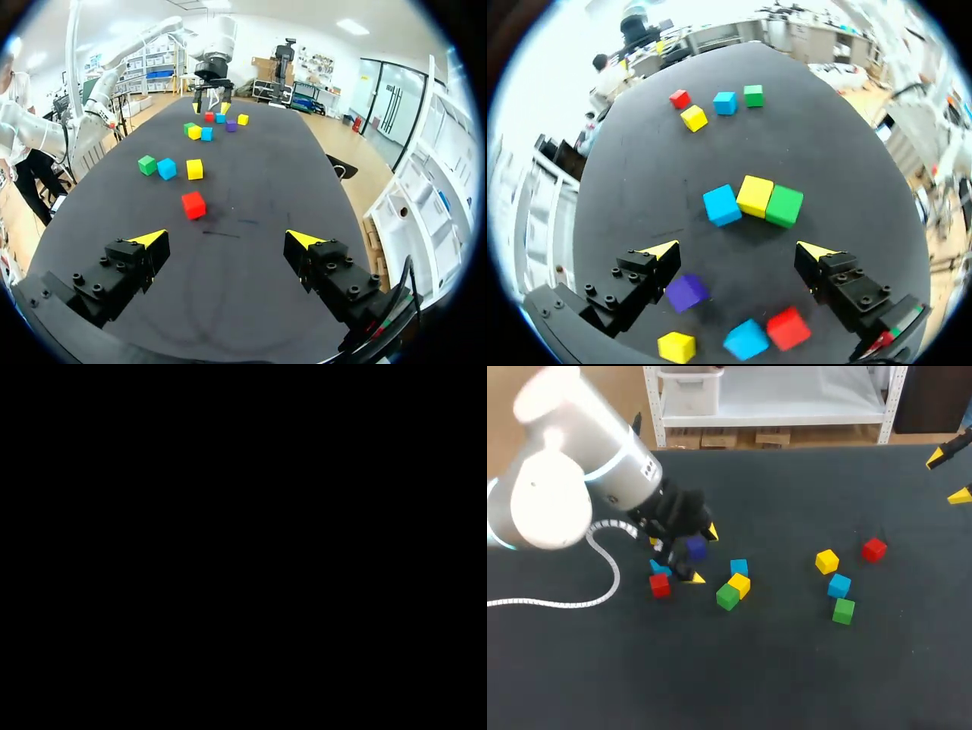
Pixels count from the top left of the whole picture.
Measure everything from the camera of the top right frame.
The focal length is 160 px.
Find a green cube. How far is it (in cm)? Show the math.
Position in the image: (784, 205)
Opposite edges: (769, 201), (799, 212)
Apparent size = √((799 − 769)² + (212 − 201)²) = 32 px
Physical size ≈ 3.0 cm
Depth = focal length × physical size ÷ apparent size = 160 × 3.0 ÷ 32 = 15.0 cm
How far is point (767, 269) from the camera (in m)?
0.15
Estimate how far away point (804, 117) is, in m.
0.23
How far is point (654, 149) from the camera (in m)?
0.26
